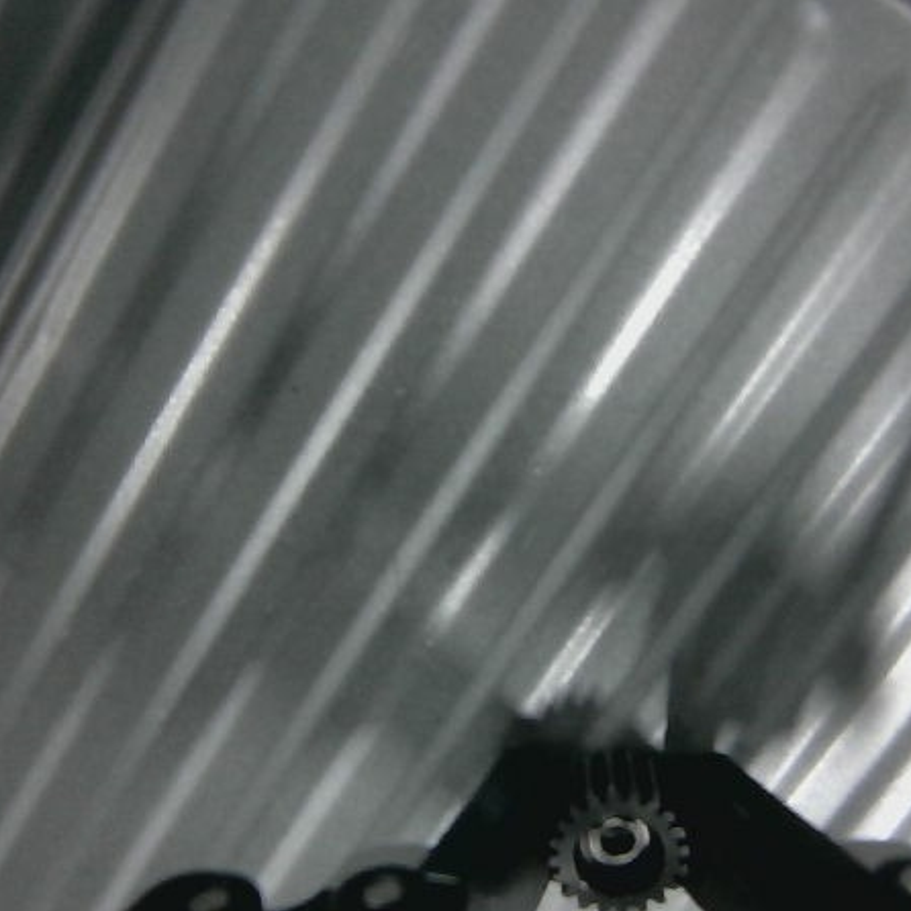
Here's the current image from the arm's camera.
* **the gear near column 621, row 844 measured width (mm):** 18
